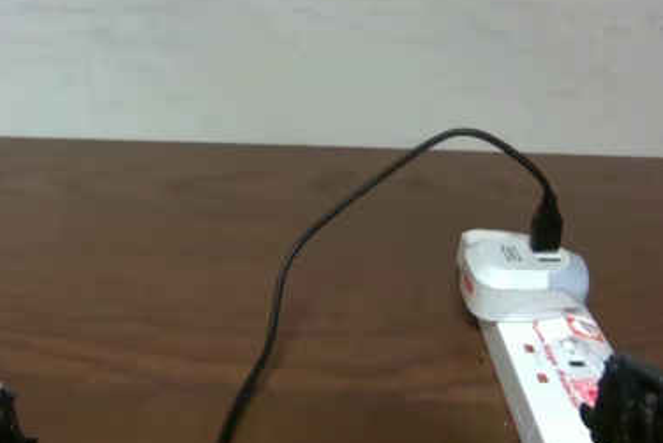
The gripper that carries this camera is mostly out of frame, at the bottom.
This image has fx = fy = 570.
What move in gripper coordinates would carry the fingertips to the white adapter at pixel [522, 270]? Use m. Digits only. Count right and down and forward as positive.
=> [0.13, 0.09, 0.21]
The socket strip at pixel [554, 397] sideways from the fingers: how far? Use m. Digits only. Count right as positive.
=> 0.13
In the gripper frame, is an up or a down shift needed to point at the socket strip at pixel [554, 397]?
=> down
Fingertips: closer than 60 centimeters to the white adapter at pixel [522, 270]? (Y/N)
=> Y
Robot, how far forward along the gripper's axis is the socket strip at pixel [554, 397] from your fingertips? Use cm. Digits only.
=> 15
